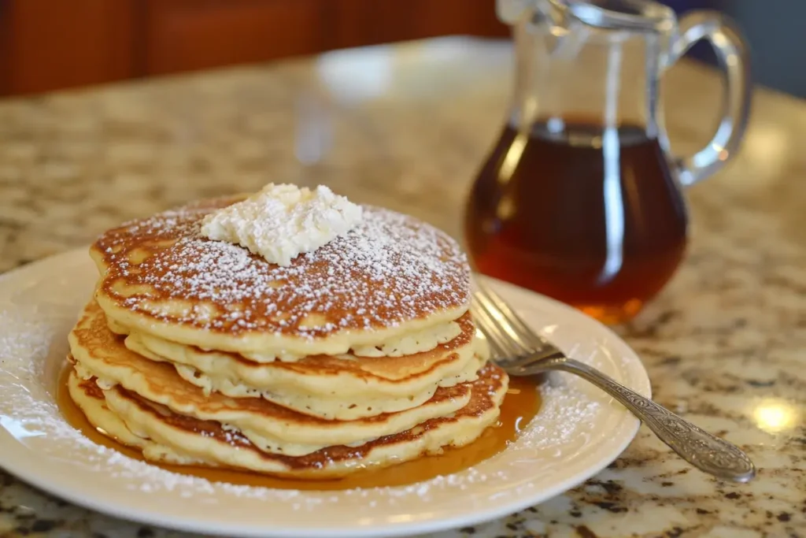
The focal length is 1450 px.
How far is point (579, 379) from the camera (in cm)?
47.5
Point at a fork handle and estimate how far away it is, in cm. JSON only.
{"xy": [671, 427], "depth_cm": 42.5}
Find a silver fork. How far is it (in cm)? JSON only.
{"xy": [549, 358], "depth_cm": 48.0}
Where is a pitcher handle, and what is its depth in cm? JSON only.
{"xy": [731, 90], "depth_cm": 59.5}
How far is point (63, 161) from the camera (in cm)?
73.9
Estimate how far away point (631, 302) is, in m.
0.568
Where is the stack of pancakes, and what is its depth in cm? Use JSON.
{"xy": [281, 346], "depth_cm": 40.6}
